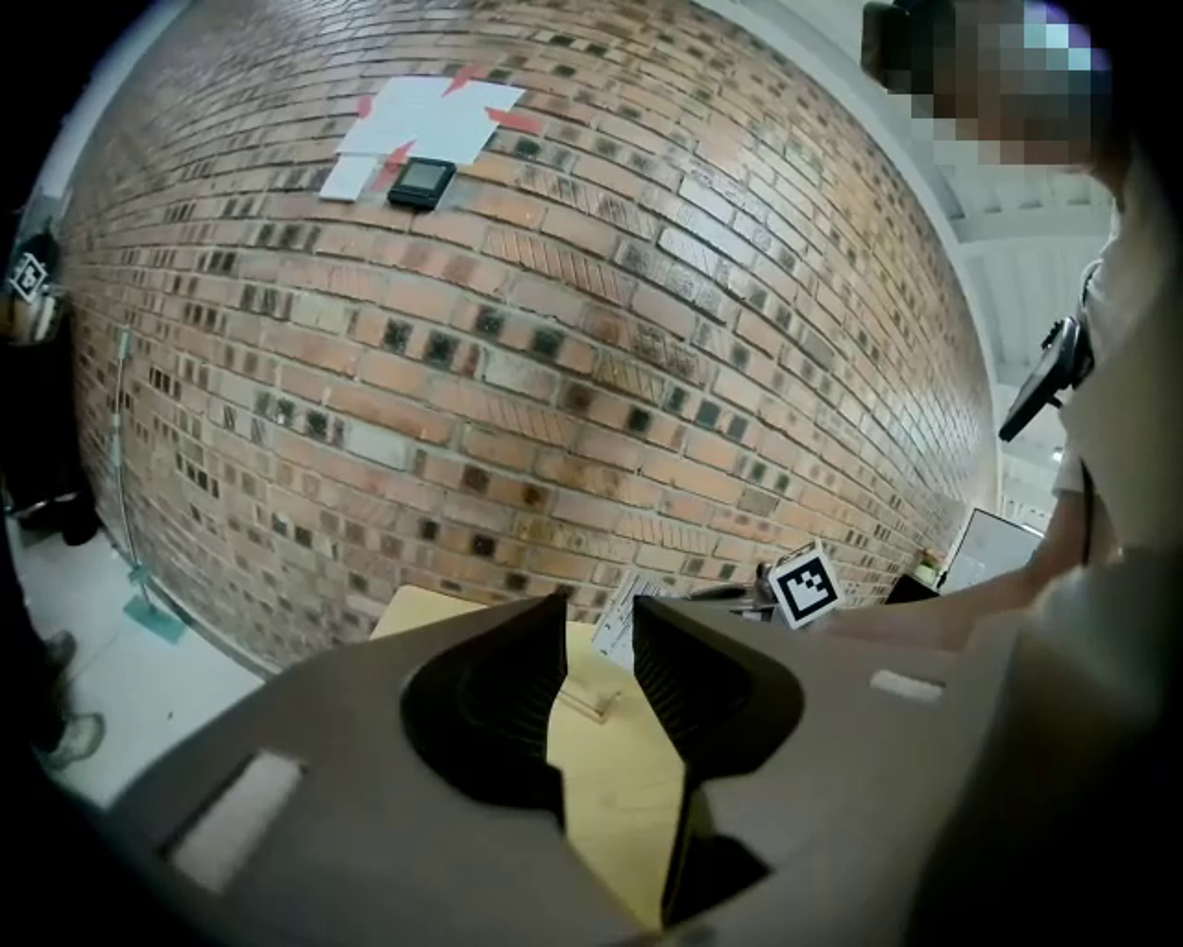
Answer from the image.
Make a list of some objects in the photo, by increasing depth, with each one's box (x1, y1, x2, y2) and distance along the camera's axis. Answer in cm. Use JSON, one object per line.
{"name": "black-and-white marker tag", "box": [769, 542, 841, 629], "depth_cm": 23.4}
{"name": "white paper card", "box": [592, 572, 675, 671], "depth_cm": 35.5}

